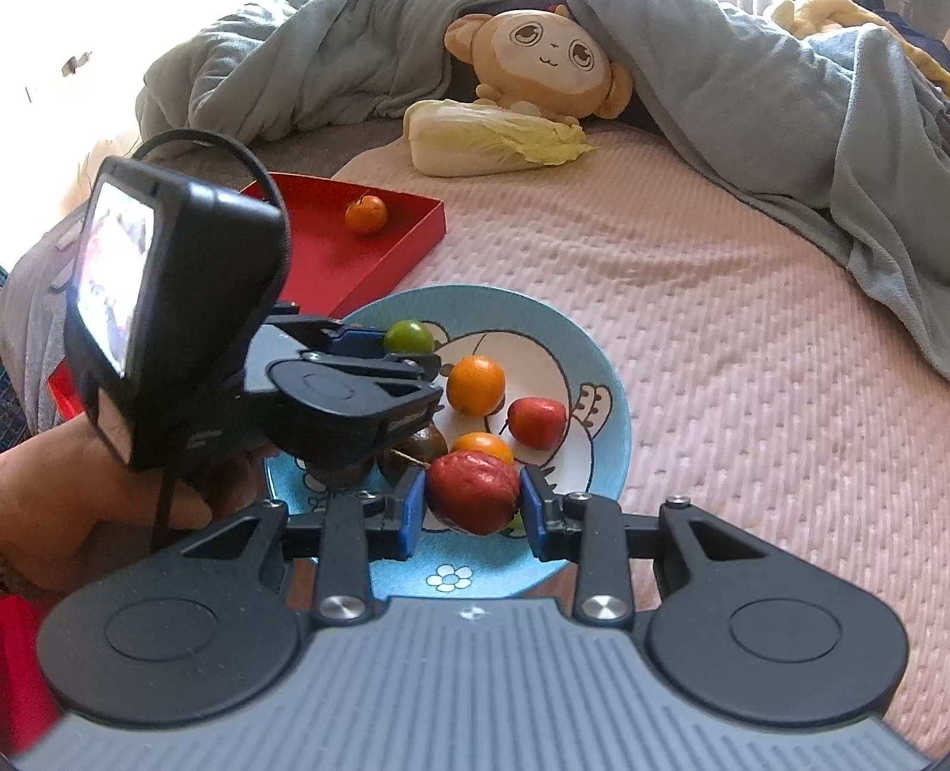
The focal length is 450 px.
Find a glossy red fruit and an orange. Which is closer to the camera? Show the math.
Glossy red fruit: at (473, 491), depth ≈ 12.7 cm
Orange: at (476, 381), depth ≈ 25.0 cm
Comparison: 12.7 < 25.0
Closer to the camera: glossy red fruit
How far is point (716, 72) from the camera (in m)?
0.361
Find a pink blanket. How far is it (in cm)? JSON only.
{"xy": [783, 402], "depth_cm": 24.6}
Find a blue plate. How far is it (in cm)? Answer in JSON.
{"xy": [545, 354], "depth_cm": 27.9}
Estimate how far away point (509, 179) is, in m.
0.423
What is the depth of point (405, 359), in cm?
22.7
